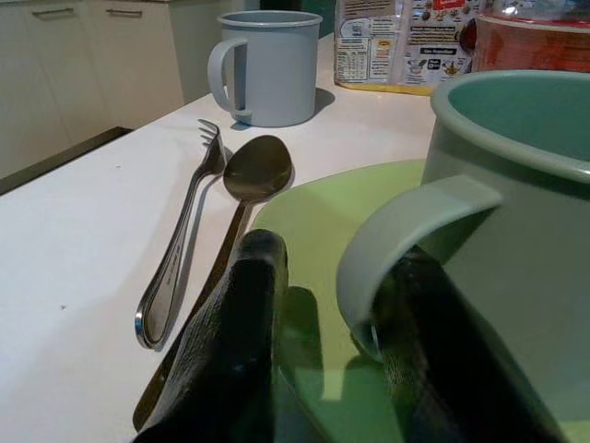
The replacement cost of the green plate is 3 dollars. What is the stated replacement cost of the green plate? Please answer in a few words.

3 dollars.

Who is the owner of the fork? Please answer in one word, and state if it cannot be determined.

Unknown

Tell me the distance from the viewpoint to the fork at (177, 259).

around 16.8 centimeters

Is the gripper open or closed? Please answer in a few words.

The gripper is open.

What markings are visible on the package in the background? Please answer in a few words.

Printed text and small pictures.

